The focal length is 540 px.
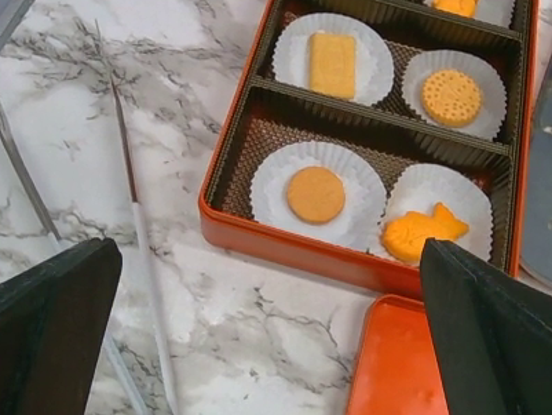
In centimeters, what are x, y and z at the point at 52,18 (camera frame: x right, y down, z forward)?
(-17.9, -15.2, 43.0)

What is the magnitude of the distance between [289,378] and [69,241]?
6.75 inches

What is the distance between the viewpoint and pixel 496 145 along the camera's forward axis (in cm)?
36.4

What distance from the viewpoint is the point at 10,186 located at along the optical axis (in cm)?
37.7

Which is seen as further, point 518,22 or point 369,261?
point 518,22

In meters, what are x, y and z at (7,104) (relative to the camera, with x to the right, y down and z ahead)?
(-0.199, -0.077, 0.400)

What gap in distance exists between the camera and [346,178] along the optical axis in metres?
0.390

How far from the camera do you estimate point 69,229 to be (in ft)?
1.212

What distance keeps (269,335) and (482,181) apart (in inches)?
7.47

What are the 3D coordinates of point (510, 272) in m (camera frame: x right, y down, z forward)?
(0.144, 0.040, 0.328)

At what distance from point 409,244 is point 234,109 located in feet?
0.482

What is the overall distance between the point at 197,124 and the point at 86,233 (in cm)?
11.2

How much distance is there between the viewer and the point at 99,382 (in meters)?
0.337

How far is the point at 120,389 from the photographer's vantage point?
1.104ft

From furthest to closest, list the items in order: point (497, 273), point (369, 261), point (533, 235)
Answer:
point (533, 235) > point (369, 261) > point (497, 273)

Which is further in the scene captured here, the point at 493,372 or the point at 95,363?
the point at 95,363

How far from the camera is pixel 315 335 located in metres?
0.357

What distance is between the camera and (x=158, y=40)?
430 millimetres

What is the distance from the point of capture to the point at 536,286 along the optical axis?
0.377 meters

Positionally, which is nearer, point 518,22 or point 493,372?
point 493,372

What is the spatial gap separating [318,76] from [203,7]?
0.392 feet

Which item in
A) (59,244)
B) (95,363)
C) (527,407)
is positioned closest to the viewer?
(527,407)

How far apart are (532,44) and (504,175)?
0.102 metres
